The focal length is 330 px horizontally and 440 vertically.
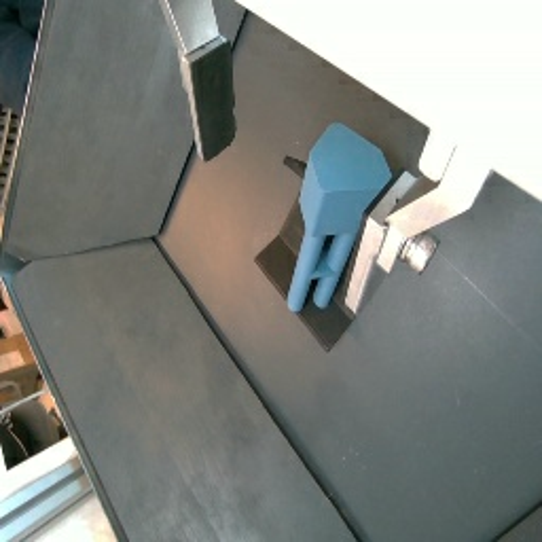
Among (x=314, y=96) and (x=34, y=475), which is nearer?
(x=314, y=96)

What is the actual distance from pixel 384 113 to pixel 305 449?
31.6cm

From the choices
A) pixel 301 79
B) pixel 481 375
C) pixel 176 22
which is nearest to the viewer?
pixel 176 22

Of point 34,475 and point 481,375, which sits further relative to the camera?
point 34,475

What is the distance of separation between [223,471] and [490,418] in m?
0.297

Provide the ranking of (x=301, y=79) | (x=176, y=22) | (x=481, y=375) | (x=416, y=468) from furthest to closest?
1. (x=301, y=79)
2. (x=416, y=468)
3. (x=481, y=375)
4. (x=176, y=22)

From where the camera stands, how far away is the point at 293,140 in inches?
15.84

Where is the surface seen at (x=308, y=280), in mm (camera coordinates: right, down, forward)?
(43, 7, 329)

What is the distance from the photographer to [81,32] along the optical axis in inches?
16.09

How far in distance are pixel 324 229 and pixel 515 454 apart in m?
0.245

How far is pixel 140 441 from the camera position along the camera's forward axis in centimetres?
42.4

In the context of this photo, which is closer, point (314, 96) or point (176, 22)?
point (176, 22)

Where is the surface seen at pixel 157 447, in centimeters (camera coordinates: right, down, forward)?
(-13.7, 17.0, 42.1)

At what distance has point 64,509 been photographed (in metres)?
0.438

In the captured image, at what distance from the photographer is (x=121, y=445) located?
422 millimetres

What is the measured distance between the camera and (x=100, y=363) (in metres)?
0.461

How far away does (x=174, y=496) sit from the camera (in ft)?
1.317

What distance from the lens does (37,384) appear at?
181.2 centimetres

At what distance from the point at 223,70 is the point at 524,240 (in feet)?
0.968

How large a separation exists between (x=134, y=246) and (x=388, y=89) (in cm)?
51.3

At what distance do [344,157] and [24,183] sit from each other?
46.4 centimetres

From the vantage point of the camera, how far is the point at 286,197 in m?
0.412

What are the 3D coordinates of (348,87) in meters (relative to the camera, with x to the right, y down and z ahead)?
(0.092, -0.152, 0.364)
